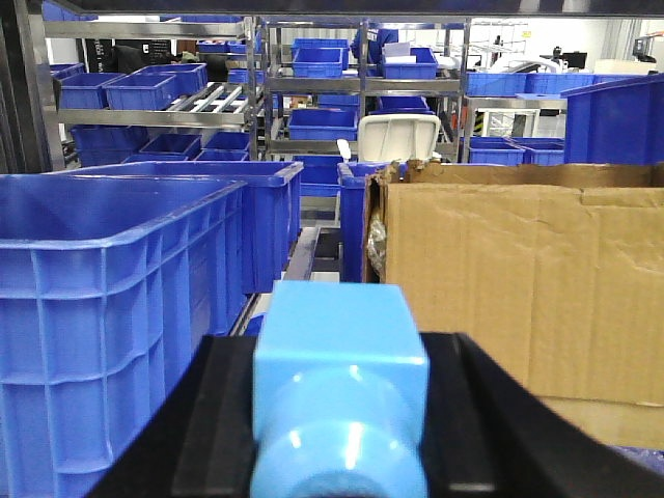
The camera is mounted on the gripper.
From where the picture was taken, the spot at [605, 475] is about 6.6 centimeters away.
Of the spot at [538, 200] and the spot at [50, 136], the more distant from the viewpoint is the spot at [50, 136].
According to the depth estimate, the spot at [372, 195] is 40.4 centimeters from the camera.
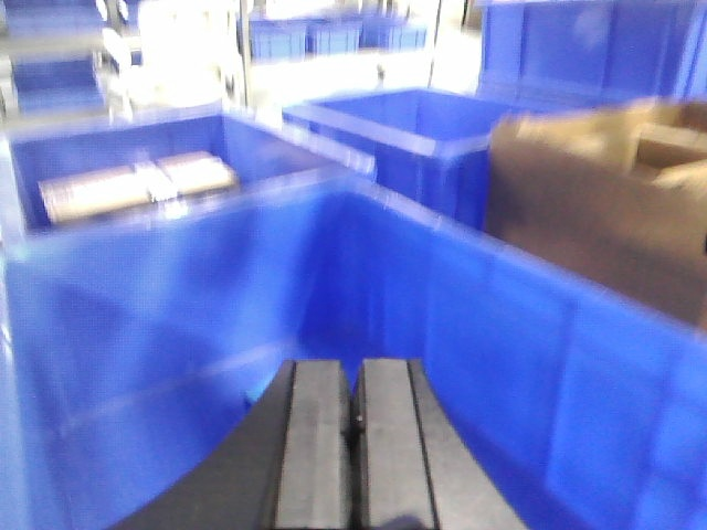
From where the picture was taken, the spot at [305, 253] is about 55.7 centimeters away.
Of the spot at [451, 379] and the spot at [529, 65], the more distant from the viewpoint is the spot at [529, 65].
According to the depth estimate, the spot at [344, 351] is 56.6 centimeters from the camera.
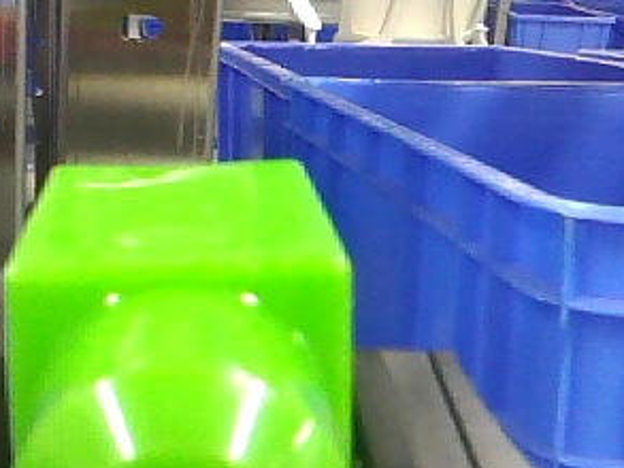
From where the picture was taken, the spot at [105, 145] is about 30.6 centimeters away.
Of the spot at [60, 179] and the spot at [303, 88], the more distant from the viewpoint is the spot at [303, 88].
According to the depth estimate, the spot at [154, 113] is 30.5 centimeters from the camera.
